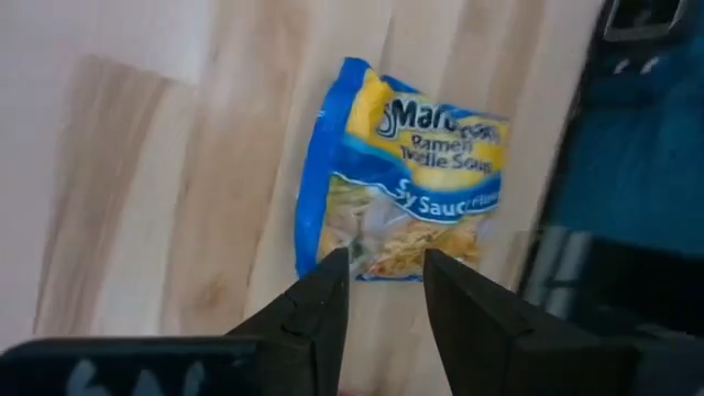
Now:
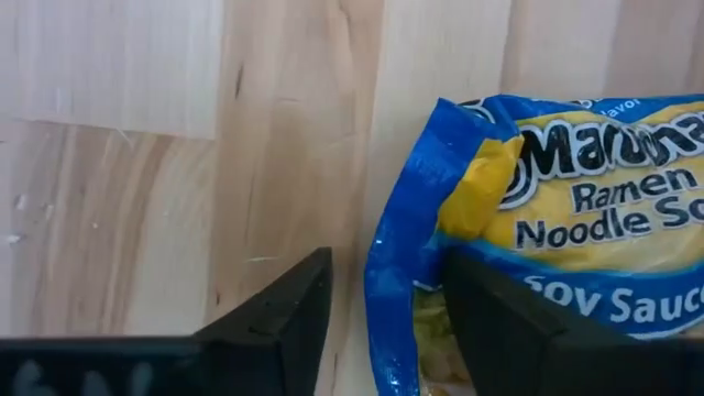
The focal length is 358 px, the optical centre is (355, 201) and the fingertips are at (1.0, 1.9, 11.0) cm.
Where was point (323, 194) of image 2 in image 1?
[260, 133]
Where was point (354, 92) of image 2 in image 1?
[285, 73]
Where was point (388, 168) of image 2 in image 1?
[306, 113]
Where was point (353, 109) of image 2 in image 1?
[284, 84]
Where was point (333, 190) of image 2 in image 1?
[266, 132]
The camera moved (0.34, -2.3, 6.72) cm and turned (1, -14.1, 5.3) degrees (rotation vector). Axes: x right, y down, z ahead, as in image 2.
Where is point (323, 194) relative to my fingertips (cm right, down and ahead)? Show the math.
Same point in image 1: (260, 133)
Lens distortion: small
Corrected for the turn = (260, 133) rotated by (-1, 14.1, -5.3) degrees = (345, 146)
Disparity in y = 146 - 194 = -48 px
Pixels from centre = 146 - 201 = -55 px
Depth = (focal length * move down - pixels from centre * move ahead) / disparity = (358 * (-2.3) - (-55) * 6.72) / (-48) = (-823.4 - (-369.6)) / (-48) = -453.8 / (-48) = 9.5 cm
Right of the camera = (x - centre x) * depth / focal length = (323 - 355) * 9.5 / 358 = -0.8 cm
Down from the camera = (y - centre y) * depth / focal length = (194 - 201) * 9.5 / 358 = -0.2 cm
From the fingertips = (right, down, depth) - fingertips = (-0.8, -0.2, 9.5) - (1.0, 1.9, 11.0) = (-1.8, -2.1, -1.5) cm
Between the fingers? no
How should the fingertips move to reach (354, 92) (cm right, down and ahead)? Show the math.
Same point in image 1: (285, 73)
Lens distortion: small
Corrected for the turn = (285, 73) rotated by (-1, 14.1, -5.3) degrees = (363, 85)
Disparity in x = 363 - 354 = 9 px, too small to triangulate
Estimated depth: about 9.2 cm
Right of the camera = (x - centre x) * depth / focal length = (354 - 355) * 9.2 / 358 = 0.0 cm
Down from the camera = (y - centre y) * depth / focal length = (92 - 201) * 9.2 / 358 = -2.8 cm
From the fingertips = (right, down, depth) - fingertips = (0.0, -2.8, 9.2) - (1.0, 1.9, 11.0) = (-1.0, -4.7, -1.8) cm
Between the fingers? no
